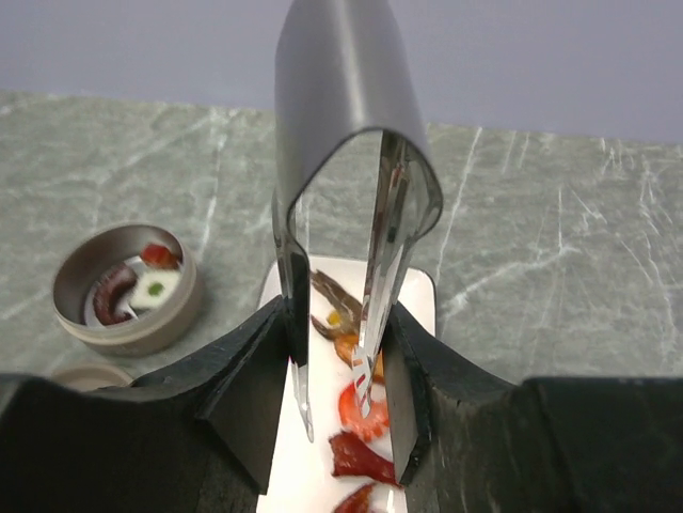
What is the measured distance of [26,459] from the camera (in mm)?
35

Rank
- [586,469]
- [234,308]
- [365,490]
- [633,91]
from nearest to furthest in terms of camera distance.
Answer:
[586,469] → [365,490] → [234,308] → [633,91]

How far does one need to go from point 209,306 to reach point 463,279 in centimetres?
24.9

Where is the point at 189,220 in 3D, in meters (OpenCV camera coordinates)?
(-0.175, -0.037, 0.457)

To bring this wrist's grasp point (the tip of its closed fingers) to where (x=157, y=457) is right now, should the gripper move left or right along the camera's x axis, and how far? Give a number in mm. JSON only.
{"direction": "left", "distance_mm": 20}

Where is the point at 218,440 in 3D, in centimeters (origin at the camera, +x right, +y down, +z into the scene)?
(-2.2, 3.2, 7.1)

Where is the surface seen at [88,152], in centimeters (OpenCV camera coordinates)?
(-32.6, -12.7, 51.8)

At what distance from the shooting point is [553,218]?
469 millimetres

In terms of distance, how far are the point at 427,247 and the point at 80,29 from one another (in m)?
0.506

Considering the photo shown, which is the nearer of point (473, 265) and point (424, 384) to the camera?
point (424, 384)

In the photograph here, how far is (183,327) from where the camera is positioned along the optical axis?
1.196 feet

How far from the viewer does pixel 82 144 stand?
526mm

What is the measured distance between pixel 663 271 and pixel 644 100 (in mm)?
228

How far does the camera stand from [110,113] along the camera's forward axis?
56.4cm

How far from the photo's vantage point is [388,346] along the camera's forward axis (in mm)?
122

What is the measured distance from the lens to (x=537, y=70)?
0.498 metres

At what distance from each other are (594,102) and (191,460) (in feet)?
1.996

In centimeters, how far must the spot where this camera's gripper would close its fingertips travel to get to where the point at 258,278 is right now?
27.9

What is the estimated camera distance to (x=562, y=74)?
49.9cm

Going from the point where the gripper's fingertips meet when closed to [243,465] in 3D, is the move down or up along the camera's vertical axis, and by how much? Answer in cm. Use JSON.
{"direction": "down", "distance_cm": 2.5}

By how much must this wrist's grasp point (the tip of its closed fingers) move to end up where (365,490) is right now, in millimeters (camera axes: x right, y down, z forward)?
(16, 143, 137)

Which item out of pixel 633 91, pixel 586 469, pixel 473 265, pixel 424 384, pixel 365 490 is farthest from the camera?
pixel 633 91

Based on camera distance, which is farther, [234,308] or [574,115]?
[574,115]

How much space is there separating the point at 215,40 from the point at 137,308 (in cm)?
34.5

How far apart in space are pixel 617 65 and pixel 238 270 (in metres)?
0.488

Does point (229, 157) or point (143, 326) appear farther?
point (229, 157)

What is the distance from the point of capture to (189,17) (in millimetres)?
494
